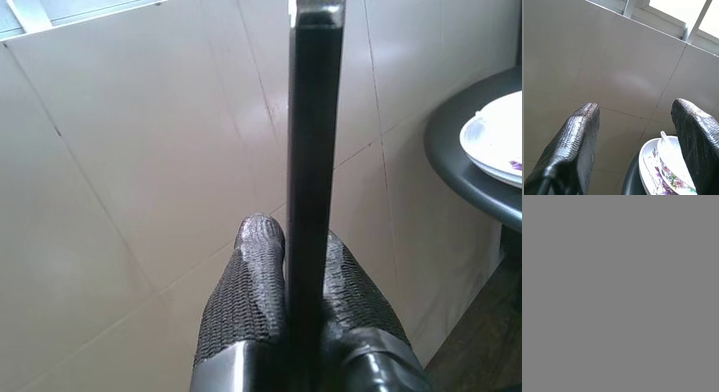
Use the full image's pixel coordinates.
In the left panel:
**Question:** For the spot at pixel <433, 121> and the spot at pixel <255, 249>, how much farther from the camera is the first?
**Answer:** 464 millimetres.

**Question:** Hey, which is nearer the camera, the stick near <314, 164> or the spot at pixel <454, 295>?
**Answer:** The stick near <314, 164>.

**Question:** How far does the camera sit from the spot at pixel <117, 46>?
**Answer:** 258 millimetres.

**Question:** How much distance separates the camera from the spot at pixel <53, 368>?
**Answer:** 283 millimetres.

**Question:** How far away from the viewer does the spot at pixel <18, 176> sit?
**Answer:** 238 millimetres.

